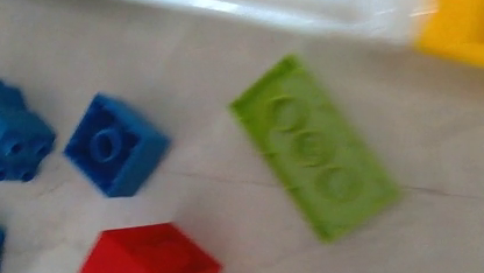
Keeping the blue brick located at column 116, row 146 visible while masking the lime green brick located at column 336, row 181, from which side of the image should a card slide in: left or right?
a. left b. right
b. right
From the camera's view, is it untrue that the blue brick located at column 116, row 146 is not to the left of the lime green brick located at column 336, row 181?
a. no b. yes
b. yes
